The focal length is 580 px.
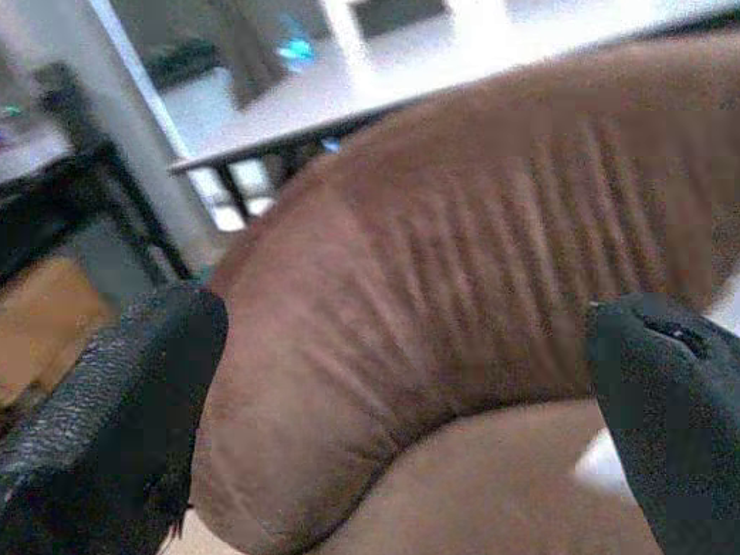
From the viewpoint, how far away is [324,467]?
66.0 cm

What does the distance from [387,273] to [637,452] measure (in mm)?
602

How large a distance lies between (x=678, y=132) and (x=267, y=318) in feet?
1.536

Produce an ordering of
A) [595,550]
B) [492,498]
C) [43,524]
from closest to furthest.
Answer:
[43,524] → [595,550] → [492,498]

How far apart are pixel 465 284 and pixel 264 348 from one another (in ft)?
0.792

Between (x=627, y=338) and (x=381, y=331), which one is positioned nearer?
(x=627, y=338)

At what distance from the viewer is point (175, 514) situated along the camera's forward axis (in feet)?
0.261

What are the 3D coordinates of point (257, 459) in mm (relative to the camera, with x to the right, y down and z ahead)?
(-120, 194, 613)

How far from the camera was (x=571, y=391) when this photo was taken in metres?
0.696

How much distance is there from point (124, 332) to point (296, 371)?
0.582 metres

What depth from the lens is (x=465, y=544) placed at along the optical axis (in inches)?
22.69

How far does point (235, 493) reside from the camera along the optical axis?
606 millimetres

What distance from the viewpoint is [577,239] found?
2.070ft

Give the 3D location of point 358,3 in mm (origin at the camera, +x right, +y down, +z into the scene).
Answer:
(-28, -654, 1358)

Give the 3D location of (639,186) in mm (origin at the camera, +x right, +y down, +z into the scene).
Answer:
(277, -94, 596)

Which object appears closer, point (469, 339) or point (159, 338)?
point (159, 338)

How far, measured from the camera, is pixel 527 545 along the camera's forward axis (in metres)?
0.550

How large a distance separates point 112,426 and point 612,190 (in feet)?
2.048

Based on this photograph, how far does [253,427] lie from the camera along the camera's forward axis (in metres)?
0.613

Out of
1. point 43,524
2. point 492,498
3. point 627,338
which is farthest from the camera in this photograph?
point 492,498

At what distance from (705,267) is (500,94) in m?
0.289

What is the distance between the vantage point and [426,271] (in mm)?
682

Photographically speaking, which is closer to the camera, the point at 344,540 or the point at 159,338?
the point at 159,338
